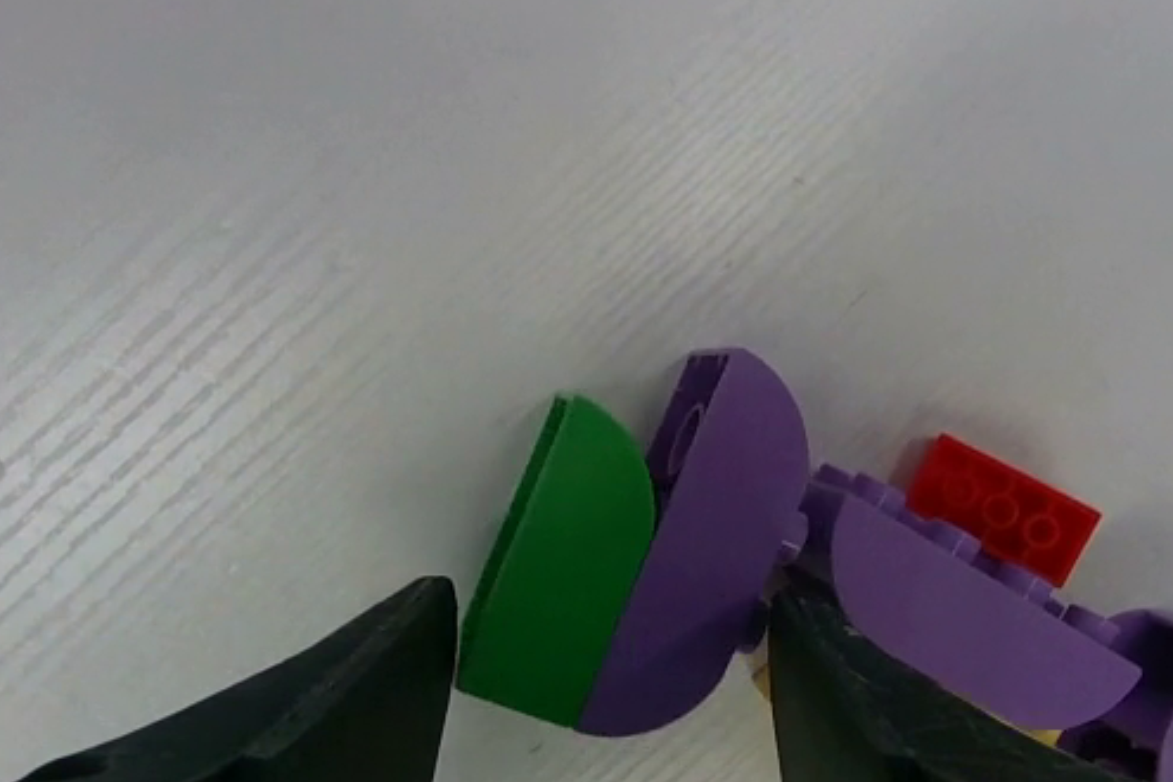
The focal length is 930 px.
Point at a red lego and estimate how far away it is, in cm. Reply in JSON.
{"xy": [1032, 524], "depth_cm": 16.6}
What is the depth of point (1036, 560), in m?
0.167
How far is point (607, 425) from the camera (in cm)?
13.4
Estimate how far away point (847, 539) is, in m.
0.144
